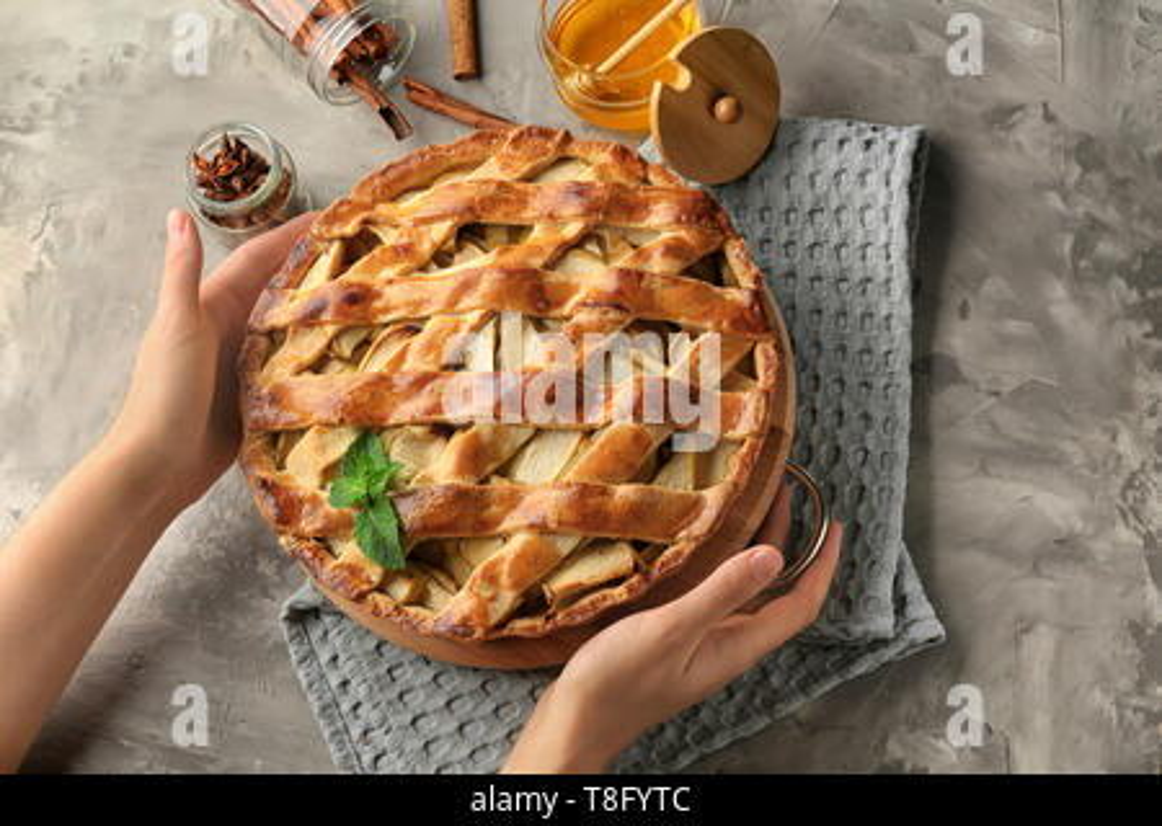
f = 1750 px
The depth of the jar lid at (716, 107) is 32.2 in.
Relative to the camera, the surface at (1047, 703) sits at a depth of 31.5 in.
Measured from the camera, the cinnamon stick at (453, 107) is 34.9 in away.
